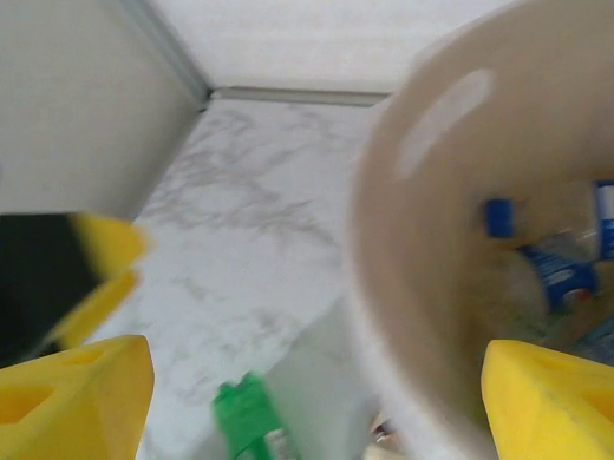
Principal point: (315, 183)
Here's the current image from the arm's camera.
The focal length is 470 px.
From the gripper camera's point of view, where exactly is the green bottle? Please answer with x, y, z in metres using the axes x forward, y right, z down. -> (0.414, -0.050, 0.229)
